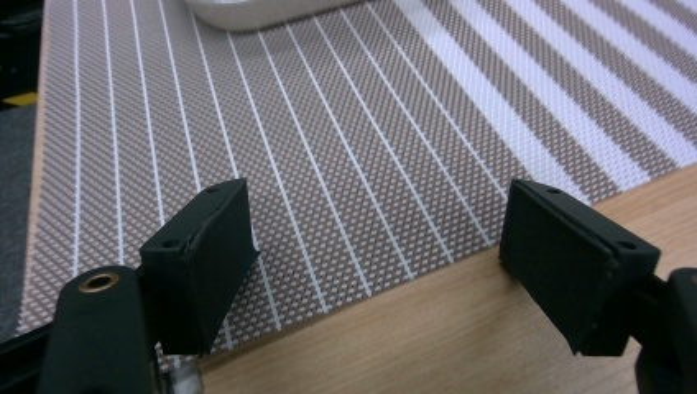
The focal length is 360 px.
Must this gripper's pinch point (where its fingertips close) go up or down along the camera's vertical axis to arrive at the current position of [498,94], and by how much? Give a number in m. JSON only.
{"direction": "up", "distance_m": 0.040}

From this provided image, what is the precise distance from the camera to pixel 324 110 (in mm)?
132

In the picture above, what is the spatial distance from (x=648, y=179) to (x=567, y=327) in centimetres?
7.5

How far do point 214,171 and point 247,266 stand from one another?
0.124 ft

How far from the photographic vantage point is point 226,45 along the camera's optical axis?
15.2cm

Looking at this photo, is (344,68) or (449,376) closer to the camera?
(449,376)

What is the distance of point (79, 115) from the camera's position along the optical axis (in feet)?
0.443

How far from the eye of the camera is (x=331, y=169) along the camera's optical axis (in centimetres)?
11.9

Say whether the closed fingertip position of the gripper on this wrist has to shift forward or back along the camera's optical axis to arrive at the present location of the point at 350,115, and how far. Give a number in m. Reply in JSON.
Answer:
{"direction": "forward", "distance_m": 0.019}

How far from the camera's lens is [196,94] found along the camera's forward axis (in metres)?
0.138

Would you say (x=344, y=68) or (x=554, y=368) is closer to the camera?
(x=554, y=368)

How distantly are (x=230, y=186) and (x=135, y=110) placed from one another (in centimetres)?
7.8

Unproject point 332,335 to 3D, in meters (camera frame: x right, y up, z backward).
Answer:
(-0.004, -0.036, -0.094)

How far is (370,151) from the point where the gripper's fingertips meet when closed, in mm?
20

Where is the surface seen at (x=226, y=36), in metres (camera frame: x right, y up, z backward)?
(-0.053, 0.070, -0.155)

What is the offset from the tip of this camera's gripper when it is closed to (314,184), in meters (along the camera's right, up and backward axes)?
(-0.021, 0.006, -0.005)

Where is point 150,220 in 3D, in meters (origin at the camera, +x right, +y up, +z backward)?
(-0.063, -0.007, -0.112)

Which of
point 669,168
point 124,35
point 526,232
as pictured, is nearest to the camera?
point 526,232

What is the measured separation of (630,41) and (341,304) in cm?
15.7

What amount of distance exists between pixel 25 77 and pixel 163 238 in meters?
1.455

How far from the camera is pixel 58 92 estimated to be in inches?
5.58

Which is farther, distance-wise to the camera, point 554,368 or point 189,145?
point 189,145

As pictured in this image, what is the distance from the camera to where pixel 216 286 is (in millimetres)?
73

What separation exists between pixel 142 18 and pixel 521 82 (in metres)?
0.169

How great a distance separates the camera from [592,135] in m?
0.122

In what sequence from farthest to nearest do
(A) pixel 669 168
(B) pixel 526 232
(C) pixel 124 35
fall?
(C) pixel 124 35 > (A) pixel 669 168 > (B) pixel 526 232

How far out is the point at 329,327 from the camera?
0.310 ft
